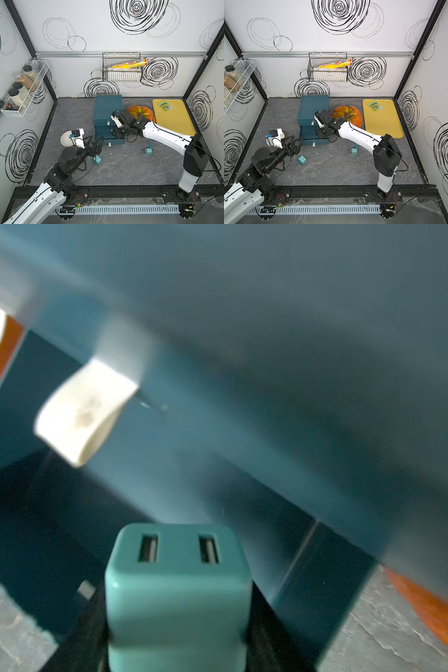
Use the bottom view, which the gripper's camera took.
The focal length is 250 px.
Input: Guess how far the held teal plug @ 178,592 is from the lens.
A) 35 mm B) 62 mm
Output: B
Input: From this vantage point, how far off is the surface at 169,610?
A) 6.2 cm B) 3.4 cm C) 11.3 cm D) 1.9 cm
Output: A
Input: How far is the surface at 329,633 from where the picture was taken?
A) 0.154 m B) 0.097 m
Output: B
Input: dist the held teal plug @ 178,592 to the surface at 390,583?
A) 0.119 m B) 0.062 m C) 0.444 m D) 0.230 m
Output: D
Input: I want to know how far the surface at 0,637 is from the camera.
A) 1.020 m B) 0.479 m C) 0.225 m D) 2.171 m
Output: C
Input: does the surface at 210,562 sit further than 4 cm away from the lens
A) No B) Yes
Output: B
